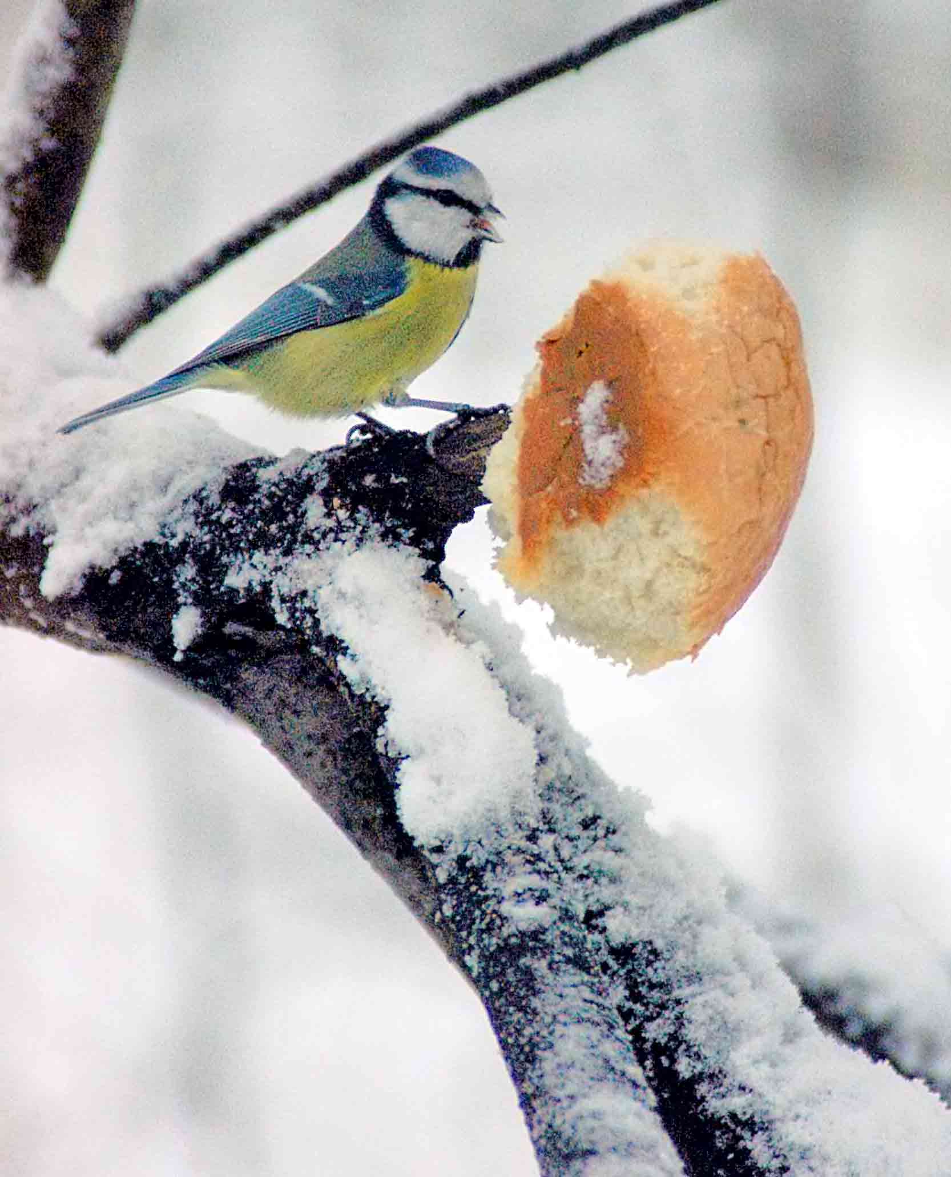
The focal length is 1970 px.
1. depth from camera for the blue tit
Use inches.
20.1 inches
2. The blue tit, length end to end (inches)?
5.0 inches
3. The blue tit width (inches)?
2.0 inches
